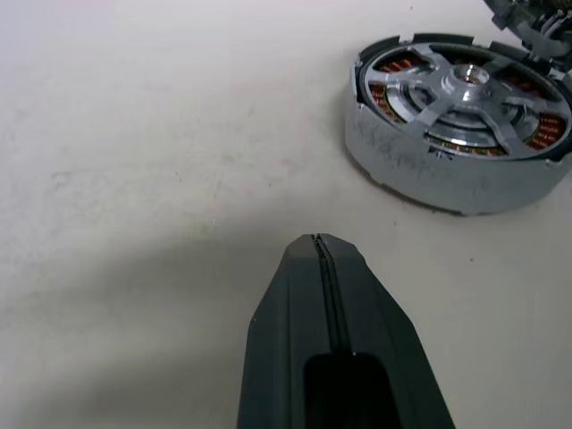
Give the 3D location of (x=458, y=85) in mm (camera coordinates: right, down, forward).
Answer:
(67, -51, 137)

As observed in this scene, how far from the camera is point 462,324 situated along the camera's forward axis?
0.333 ft

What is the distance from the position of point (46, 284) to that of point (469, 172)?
0.461 feet

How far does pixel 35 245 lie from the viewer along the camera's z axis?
0.119m

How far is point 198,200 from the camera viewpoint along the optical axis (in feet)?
0.433

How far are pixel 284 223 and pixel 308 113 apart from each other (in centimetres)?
6.6

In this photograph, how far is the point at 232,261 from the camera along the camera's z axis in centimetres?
11.5

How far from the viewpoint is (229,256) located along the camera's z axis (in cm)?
11.6

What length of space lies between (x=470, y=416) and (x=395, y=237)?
5.6 centimetres

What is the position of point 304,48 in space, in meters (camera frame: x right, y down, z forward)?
(0.011, -0.097, 0.204)

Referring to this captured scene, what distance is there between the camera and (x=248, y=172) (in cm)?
14.2

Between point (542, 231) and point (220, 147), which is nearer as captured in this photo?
point (542, 231)

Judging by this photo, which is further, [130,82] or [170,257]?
[130,82]

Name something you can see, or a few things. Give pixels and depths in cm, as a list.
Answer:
- rotor (459, 88): 13.6 cm

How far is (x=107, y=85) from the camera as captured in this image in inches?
7.13

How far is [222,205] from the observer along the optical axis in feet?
0.429

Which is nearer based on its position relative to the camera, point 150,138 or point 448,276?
point 448,276

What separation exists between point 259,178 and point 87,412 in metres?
0.092
